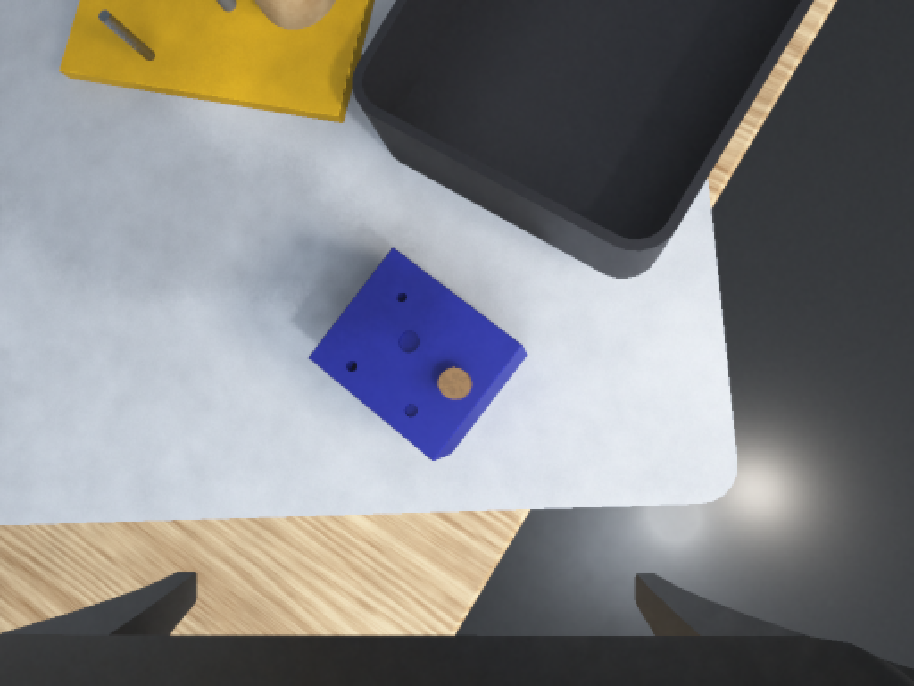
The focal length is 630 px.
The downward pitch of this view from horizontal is 79 deg.
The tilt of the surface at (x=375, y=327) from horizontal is 0 deg.
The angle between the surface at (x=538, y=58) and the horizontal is 0 deg.
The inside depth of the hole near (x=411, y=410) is 0.3 cm.
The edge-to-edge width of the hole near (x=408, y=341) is 0.9 cm.
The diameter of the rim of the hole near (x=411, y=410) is 0.5 cm.
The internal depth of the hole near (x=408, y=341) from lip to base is 0.3 cm.
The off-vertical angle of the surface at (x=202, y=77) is 90 deg.
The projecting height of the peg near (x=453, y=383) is 0.7 cm.
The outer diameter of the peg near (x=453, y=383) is 1.2 cm.
